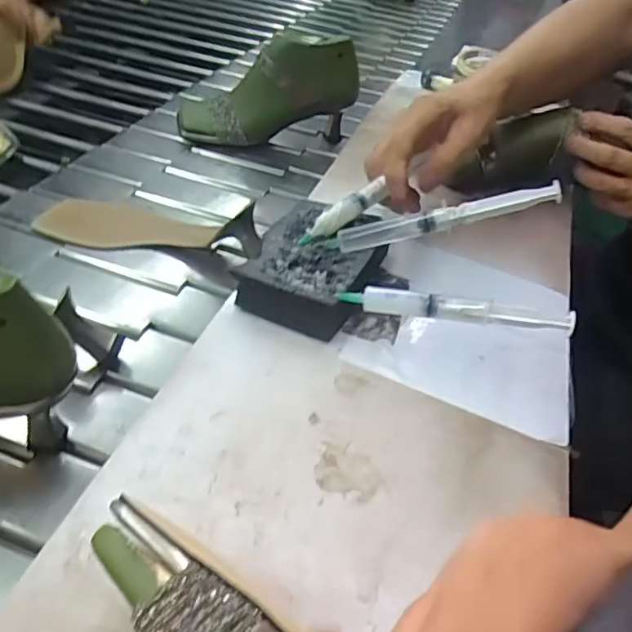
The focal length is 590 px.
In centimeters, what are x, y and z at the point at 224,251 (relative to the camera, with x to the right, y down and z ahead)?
(-9.0, -6.4, 58.4)

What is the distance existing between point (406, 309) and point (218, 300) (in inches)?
7.74

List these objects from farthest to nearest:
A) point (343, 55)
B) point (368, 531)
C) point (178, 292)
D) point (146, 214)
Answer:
point (343, 55), point (146, 214), point (178, 292), point (368, 531)

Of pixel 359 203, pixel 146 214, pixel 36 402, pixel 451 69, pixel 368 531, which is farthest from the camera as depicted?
pixel 451 69

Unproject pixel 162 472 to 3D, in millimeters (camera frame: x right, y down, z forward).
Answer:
(-84, 86, 325)

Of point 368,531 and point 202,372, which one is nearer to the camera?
point 368,531

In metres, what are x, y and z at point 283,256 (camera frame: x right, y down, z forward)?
(-0.024, -0.043, 0.433)

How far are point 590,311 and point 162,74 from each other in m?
0.729

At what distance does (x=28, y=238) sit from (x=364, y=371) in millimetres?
364

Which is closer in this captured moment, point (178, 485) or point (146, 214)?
point (178, 485)

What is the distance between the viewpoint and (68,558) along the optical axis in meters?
0.282

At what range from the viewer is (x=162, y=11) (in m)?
1.250

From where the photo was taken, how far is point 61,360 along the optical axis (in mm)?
340

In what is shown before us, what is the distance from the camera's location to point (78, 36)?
40.37 inches

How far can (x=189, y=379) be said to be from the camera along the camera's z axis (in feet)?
1.249

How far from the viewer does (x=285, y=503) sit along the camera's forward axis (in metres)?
0.318

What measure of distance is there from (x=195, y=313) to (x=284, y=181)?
0.882 feet

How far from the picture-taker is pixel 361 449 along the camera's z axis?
1.148 feet

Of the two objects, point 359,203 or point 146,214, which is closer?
point 359,203

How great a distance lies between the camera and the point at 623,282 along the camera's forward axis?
0.715 m

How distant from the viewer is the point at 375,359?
1.340 ft

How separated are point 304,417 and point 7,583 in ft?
0.607

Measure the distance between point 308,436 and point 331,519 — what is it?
0.183 ft
